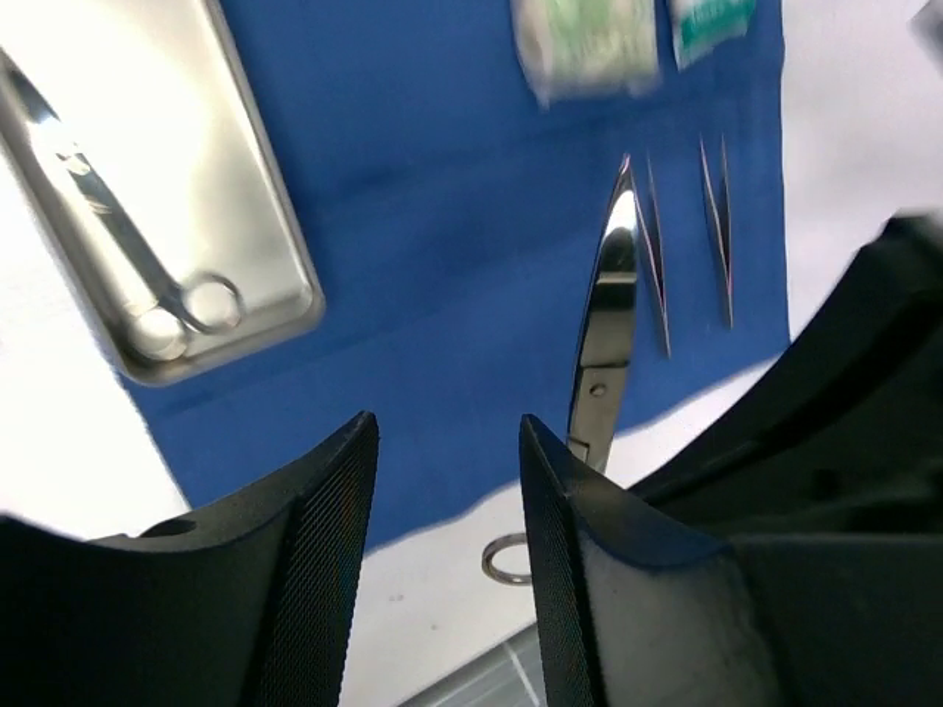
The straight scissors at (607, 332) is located 5 cm from the end effector's fingertips.
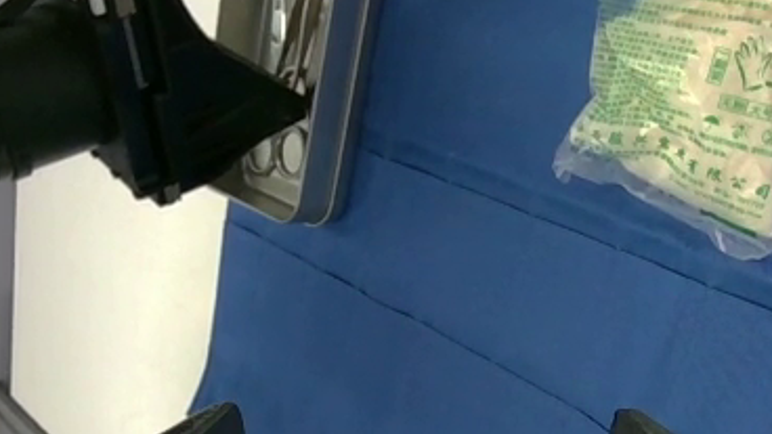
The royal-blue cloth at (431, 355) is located 23 cm from the end effector's fingertips.
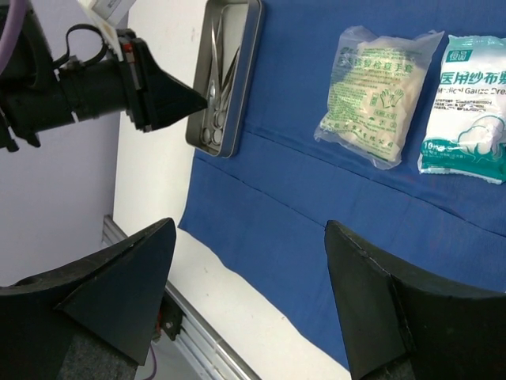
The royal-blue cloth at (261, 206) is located 25 cm from the end effector's fingertips.
